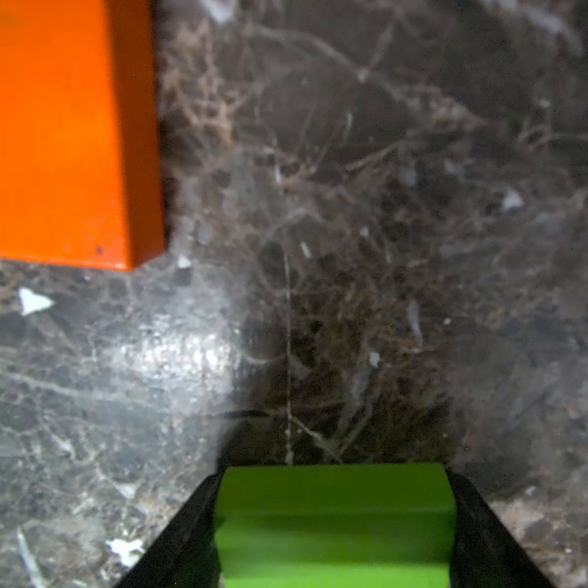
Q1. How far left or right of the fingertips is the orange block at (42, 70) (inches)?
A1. Left 1.8 inches

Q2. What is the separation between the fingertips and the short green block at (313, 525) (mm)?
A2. Approx. 18 millimetres

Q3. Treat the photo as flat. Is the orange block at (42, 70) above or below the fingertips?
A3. Above

